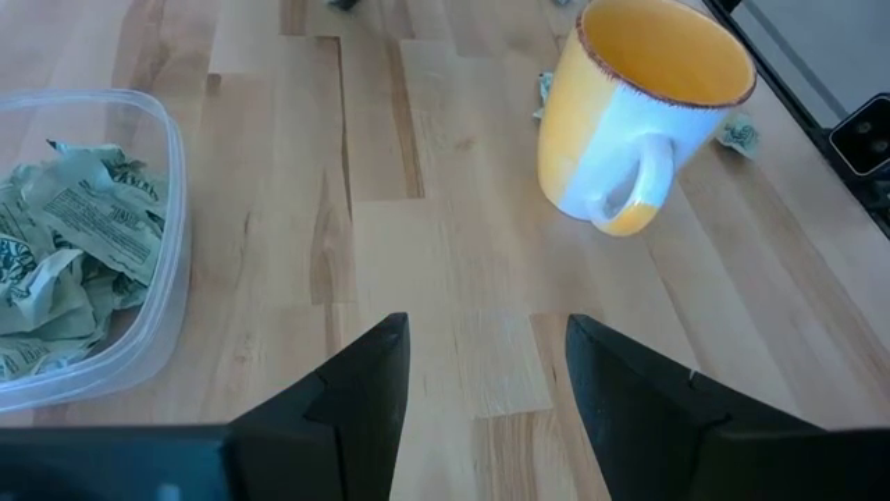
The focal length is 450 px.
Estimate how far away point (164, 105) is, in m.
0.276
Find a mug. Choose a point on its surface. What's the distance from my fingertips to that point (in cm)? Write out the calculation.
Where the fingertips would meet: at (490, 333), depth ≈ 11.0 cm
Mug: at (654, 77), depth ≈ 25.3 cm
Ahead = object depth - fingertip depth = 25.3 - 11.0 = 14.3 cm
Right of the fingertips ≈ 10.6 cm
Down from the fingertips ≈ -11.9 cm
Straight-line distance = sqrt(ahead^2 + right^2 + down^2) = sqrt(14.3^2 + 10.6^2 + (-11.9)^2) = 21.4 cm
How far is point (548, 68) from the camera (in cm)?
35.4
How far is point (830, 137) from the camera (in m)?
0.339
